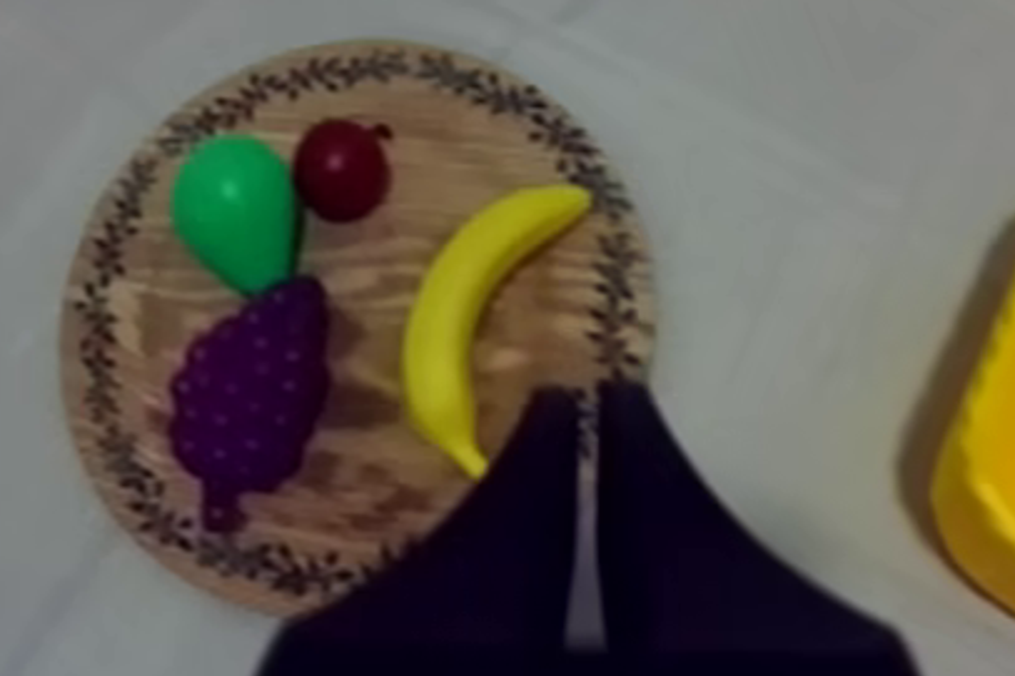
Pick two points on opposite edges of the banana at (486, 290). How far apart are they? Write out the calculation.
Real span ≈ 12.5 cm
Edge pixels: (427, 439), (527, 189)
Span in the image = √((527 − 427)² + (439 − 189)²) = 269 px
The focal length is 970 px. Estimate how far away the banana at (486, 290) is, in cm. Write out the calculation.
Depth = focal length × real span ÷ span in the image = 970 × 12.5 ÷ 269 = 45.1 cm
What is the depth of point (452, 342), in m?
0.425
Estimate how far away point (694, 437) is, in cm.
44.6
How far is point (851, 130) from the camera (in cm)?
52.5
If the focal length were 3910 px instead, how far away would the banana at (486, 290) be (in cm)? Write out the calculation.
Depth = focal length × real span ÷ span in the image = 3910 × 12.5 ÷ 269 = 181.7 cm
